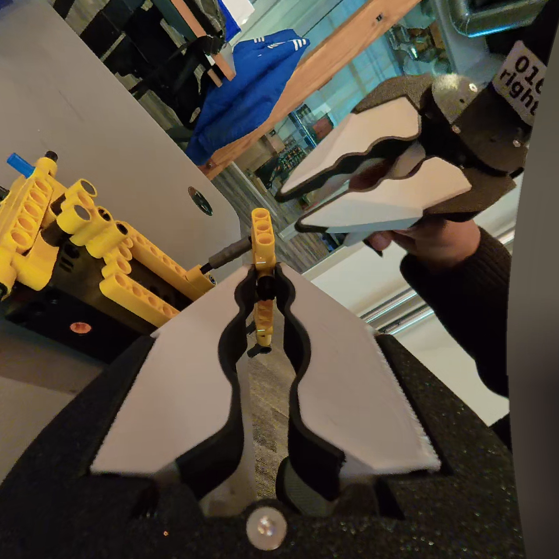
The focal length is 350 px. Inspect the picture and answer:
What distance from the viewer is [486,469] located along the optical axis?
0.06m

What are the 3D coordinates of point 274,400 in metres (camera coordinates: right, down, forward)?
(-0.018, 0.442, 1.247)

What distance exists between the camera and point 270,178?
16.248 feet

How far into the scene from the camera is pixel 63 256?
122 mm

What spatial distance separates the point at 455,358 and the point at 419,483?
109.19 inches

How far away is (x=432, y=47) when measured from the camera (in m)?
5.14

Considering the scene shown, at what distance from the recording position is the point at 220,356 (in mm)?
87

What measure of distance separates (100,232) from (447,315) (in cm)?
28.3

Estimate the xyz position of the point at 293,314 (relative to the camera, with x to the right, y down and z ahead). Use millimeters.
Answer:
(4, 11, 104)

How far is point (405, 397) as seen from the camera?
0.253 feet

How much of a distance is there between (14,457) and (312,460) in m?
0.09

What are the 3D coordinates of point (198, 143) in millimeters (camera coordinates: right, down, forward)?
(-391, -643, 1734)

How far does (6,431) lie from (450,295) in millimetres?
297

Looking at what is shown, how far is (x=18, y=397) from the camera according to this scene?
11.2cm

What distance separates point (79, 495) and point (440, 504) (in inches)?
2.38

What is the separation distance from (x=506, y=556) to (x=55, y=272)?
0.13m

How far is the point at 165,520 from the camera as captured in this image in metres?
0.05

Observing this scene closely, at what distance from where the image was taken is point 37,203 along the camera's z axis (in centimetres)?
12.2
